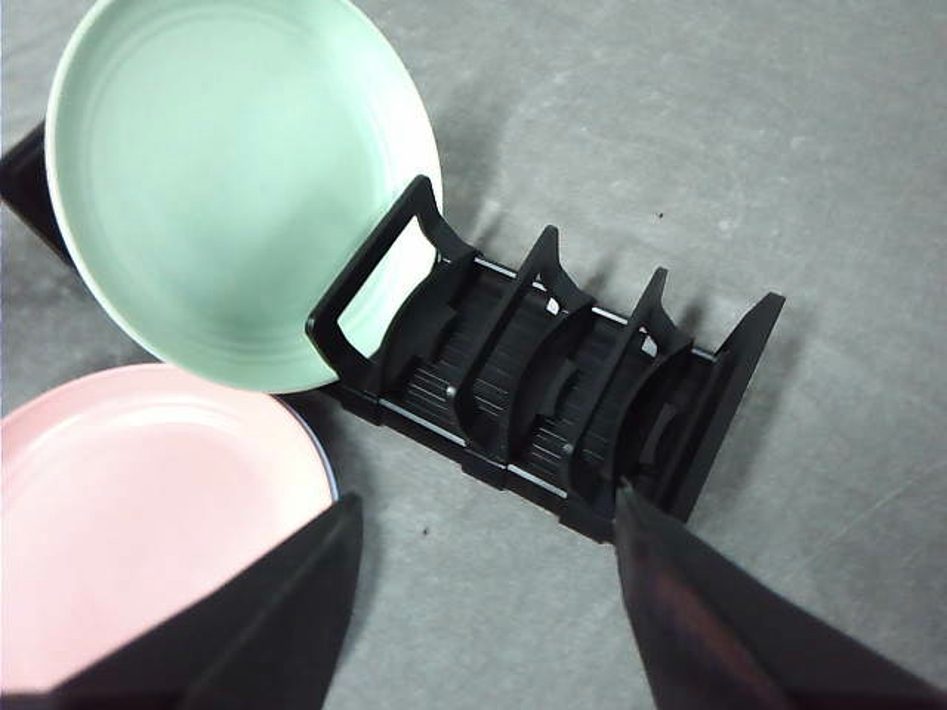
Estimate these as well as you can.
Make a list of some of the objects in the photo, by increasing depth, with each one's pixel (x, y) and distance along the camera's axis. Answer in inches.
1. green plate: [213, 166], 12.4 in
2. black plastic part: [484, 426], 12.8 in
3. pink plate: [130, 496], 13.6 in
4. black dish rack: [545, 394], 13.7 in
5. black plastic part: [419, 321], 14.5 in

